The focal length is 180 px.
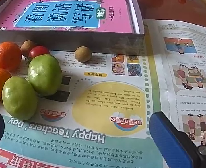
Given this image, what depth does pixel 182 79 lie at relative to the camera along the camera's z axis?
242mm

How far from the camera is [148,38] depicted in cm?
30.5

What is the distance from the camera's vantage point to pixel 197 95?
8.83 inches

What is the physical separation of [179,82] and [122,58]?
0.311 ft

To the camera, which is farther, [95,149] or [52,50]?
[52,50]

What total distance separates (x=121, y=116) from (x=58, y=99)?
0.257 feet

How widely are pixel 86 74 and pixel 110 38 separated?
0.202 feet

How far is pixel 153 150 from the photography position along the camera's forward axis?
174 mm

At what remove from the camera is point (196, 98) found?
222 mm

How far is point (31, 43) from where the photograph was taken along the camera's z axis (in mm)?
241

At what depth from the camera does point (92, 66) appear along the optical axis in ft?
0.816

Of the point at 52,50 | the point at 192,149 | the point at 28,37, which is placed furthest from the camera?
the point at 52,50

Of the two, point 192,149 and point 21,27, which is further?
point 21,27

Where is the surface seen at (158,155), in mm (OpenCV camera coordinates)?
(61, 77, 171)

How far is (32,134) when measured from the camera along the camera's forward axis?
174 millimetres

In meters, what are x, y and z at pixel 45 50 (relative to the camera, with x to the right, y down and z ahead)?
(-0.081, -0.047, 0.233)

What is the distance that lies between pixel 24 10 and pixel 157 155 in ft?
1.248
